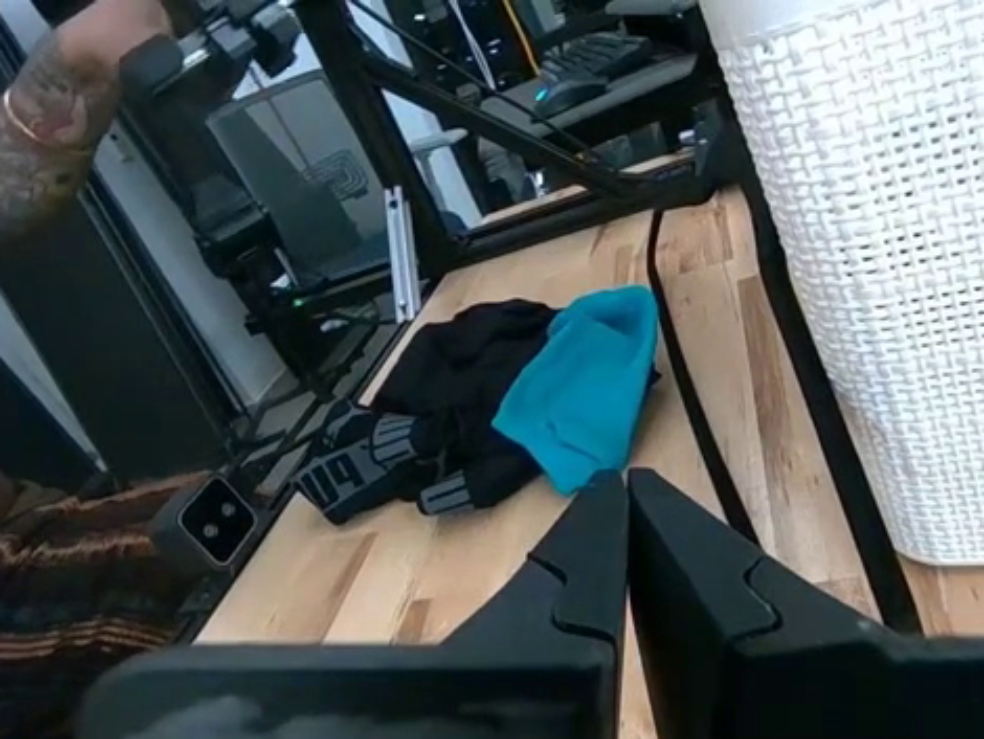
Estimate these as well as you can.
The breadth of the cloth located at <570, 407> is about 64 millimetres.
The camera's distance to the cloth located at <570, 407> comes out to 379 millimetres.
The object referred to as the cloth located at <570, 407> is roughly 119 millimetres long.
